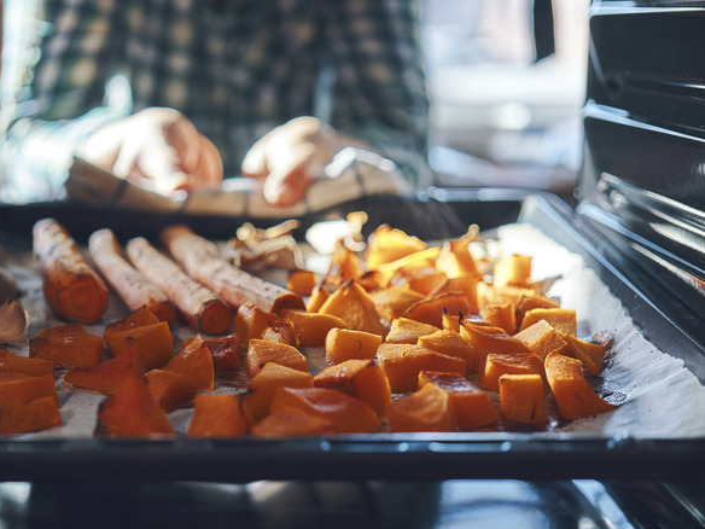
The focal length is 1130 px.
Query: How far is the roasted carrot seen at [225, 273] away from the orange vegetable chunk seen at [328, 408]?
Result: approx. 7.4 inches
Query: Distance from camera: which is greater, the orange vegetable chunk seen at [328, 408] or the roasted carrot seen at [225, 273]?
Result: the roasted carrot
